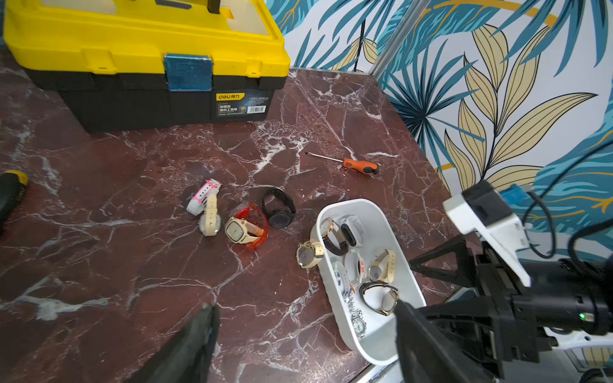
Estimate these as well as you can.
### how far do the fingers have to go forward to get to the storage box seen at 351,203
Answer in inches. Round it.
12 inches

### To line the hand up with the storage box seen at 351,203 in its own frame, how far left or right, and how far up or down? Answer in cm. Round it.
9 centimeters to the right, 13 centimeters down

